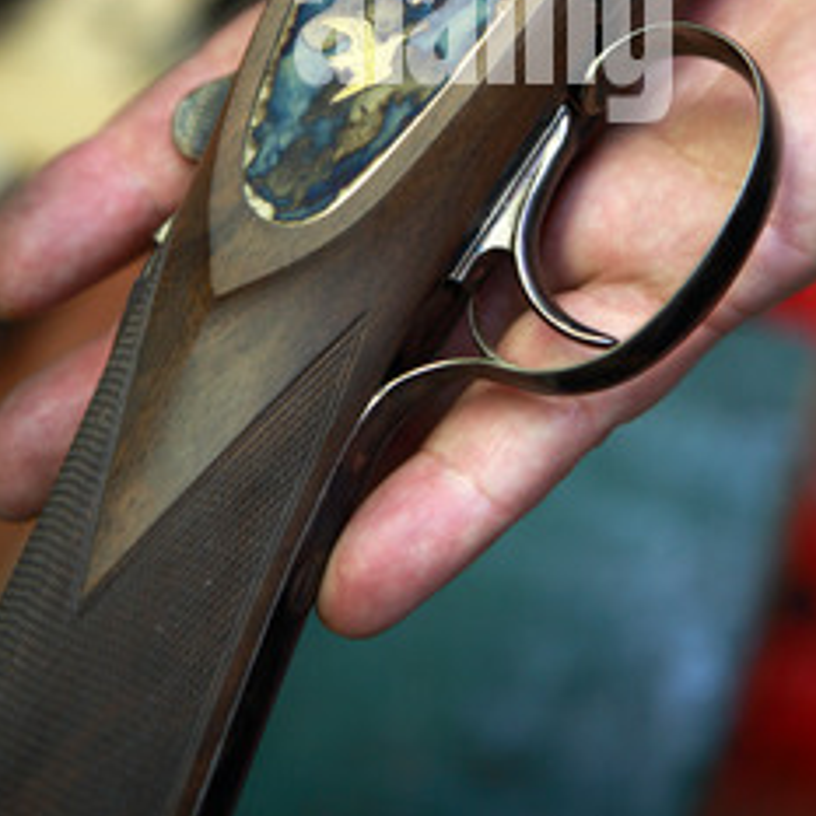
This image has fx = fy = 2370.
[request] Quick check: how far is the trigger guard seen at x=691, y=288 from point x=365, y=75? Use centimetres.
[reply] I get 5.9 cm.
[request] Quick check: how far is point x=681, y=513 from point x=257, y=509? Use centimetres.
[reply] I get 19.6 cm.
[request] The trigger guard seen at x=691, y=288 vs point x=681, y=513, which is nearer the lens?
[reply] The nearer one is the trigger guard seen at x=691, y=288.
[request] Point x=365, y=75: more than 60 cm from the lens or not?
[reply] no
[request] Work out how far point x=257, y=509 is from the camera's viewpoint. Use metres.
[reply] I'd estimate 0.343 m.
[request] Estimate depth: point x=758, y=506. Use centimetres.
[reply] About 51.7 cm from the camera.
